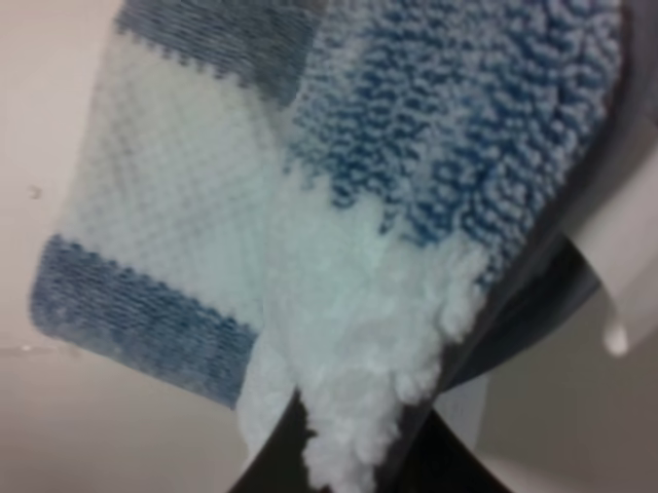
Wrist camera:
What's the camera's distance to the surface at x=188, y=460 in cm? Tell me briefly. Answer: Depth: 29.3 cm.
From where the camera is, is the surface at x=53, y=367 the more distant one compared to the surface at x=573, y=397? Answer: Yes
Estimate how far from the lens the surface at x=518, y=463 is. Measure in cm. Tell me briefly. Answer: 27.1 cm.
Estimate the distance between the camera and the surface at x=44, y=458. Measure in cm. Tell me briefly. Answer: Around 31.2 cm.
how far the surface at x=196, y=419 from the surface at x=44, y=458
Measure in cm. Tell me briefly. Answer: Roughly 8.4 cm.
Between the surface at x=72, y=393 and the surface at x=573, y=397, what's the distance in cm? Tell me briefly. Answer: Estimated: 23.2 cm.
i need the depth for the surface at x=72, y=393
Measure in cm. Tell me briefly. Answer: Somewhere near 30.8 cm.
